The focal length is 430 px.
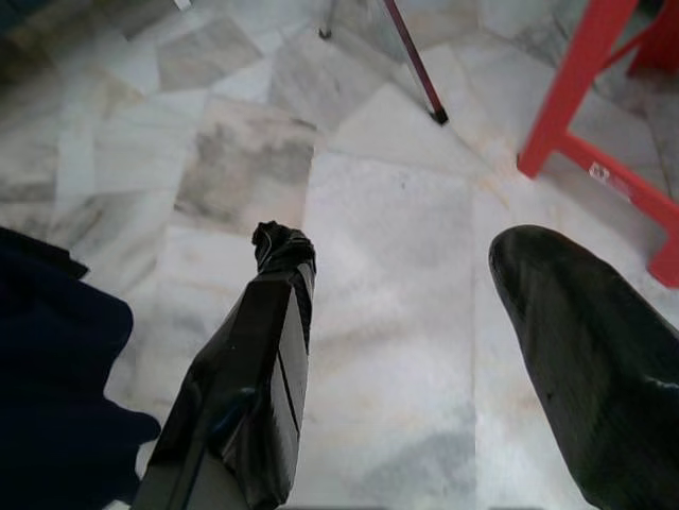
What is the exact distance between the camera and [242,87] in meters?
1.027

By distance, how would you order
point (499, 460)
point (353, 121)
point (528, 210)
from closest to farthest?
point (499, 460)
point (528, 210)
point (353, 121)

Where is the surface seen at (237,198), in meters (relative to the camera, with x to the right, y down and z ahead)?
(-0.214, -0.109, 0.897)

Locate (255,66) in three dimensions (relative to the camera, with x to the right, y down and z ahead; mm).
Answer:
(-206, -450, 1050)

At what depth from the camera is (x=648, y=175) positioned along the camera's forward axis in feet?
2.444

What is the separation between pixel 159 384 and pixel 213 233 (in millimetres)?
301

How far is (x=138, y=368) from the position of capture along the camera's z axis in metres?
0.796

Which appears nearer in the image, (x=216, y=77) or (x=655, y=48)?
(x=655, y=48)

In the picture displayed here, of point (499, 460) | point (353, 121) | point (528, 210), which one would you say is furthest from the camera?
point (353, 121)

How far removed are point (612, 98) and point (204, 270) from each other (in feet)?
2.813

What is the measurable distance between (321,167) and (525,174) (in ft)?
1.275

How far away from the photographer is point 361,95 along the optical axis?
3.071ft

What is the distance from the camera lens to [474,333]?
0.686 metres

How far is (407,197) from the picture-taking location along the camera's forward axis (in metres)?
0.812

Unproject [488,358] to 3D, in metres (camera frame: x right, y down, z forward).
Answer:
(0.231, 0.167, 0.666)

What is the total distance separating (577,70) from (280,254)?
0.640 m

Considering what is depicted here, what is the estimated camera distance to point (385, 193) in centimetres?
82.5

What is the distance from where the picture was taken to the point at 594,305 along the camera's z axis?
65 mm

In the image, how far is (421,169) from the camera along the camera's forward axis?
0.831 m

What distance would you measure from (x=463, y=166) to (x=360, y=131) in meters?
0.226

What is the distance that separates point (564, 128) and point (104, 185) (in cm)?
96.0

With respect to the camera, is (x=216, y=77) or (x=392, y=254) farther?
(x=216, y=77)
